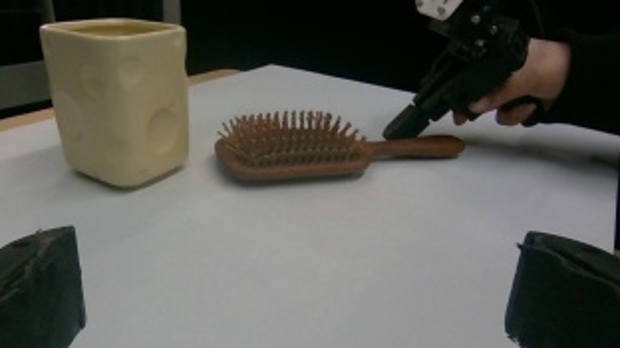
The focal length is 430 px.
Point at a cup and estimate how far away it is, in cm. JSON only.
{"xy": [112, 56], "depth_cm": 27.6}
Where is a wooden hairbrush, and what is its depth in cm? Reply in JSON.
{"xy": [291, 144], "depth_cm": 34.9}
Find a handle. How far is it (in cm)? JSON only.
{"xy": [438, 146], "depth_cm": 41.0}
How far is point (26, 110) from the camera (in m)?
1.715
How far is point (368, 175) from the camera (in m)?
0.378
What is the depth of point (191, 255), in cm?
26.7
